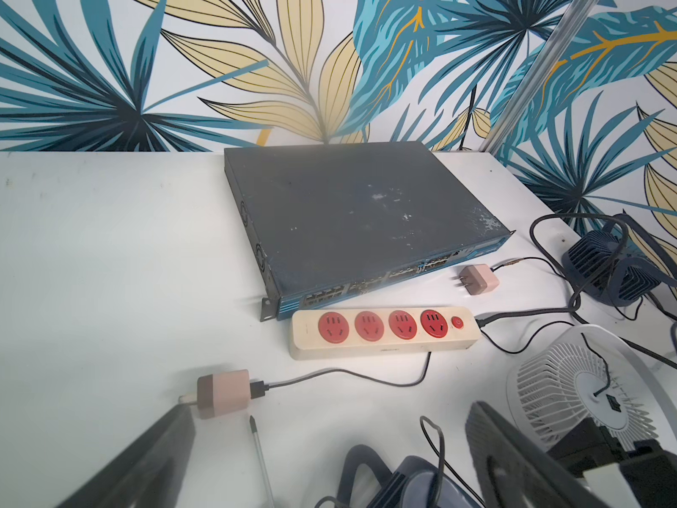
The range offset of pixel x=624, y=114 beyond pixel x=492, y=260 is 8.4 cm.
The camera is separated from pixel x=521, y=423 by 34.6 cm.
The actual distance between pixel x=492, y=260 and pixel x=127, y=285 is close to 57.4 cm.
In the depth comparison of pixel x=127, y=285 and pixel x=542, y=299, the closer one is pixel x=127, y=285.
Pixel x=114, y=128 lies at roughly 44.7 cm from the camera.
Pixel x=43, y=66 has a depth from the camera of 36.5 cm.
